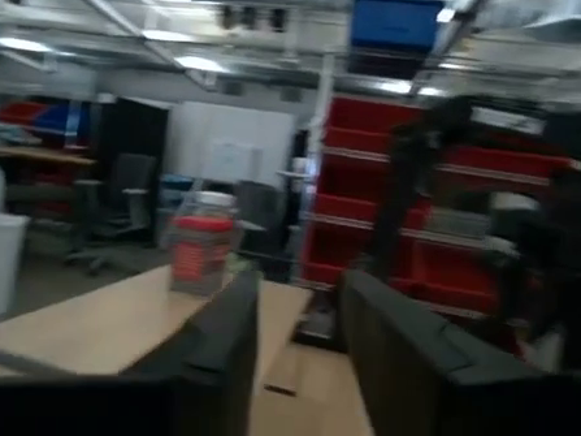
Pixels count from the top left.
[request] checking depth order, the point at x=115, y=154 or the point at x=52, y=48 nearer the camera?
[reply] The point at x=115, y=154
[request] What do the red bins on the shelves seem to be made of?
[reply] Probably plastic.
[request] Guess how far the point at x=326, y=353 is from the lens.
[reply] Approx. 0.73 m
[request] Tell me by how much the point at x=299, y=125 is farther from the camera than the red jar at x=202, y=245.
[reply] Approx. 4.37 m
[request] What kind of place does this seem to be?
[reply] It looks like an indoor workshop or lab with shelving and office chairs.
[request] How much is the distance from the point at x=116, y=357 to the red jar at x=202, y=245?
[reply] Approx. 0.18 m
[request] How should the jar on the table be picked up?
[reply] Grip it gently around its sides.
